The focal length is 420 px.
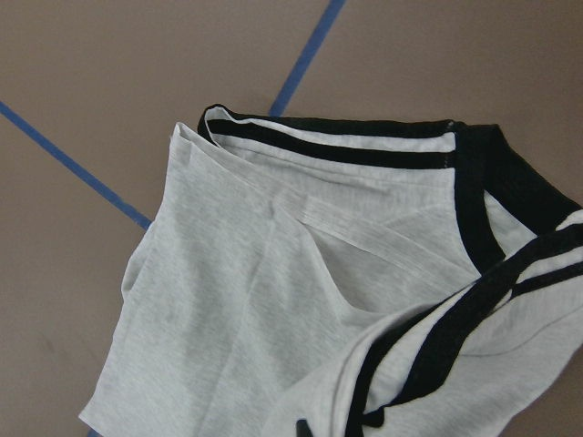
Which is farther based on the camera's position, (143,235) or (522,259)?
(143,235)

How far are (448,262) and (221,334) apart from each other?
0.186 metres

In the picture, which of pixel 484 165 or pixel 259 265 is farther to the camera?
pixel 259 265

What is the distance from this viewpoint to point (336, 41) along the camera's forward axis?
0.293m

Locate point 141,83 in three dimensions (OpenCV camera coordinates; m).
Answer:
(-0.126, -0.112, 0.352)

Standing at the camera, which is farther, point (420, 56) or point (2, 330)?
point (2, 330)

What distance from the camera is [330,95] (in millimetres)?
298

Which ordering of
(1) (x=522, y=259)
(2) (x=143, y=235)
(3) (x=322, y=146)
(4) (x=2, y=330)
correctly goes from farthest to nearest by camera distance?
(4) (x=2, y=330) > (2) (x=143, y=235) > (3) (x=322, y=146) > (1) (x=522, y=259)

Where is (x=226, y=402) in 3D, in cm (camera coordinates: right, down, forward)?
(-5.5, 15.3, 34.7)

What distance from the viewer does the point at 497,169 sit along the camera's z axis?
0.873 ft

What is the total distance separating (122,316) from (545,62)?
1.223ft

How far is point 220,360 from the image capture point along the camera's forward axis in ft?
1.135

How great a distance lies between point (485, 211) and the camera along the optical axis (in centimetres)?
27.1

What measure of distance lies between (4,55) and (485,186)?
44.2 centimetres

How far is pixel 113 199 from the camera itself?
14.62 inches

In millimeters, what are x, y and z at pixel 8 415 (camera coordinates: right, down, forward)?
(-299, 209, 440)

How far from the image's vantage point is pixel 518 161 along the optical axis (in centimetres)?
26.1

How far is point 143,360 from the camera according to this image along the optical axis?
0.372 metres

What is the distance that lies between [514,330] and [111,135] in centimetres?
34.0

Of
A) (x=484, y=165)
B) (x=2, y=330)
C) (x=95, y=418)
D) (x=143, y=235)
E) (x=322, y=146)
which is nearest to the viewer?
(x=484, y=165)

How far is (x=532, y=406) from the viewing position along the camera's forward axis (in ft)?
0.872

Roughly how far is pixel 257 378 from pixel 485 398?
0.170m

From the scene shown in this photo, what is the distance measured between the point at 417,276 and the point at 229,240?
0.145 metres
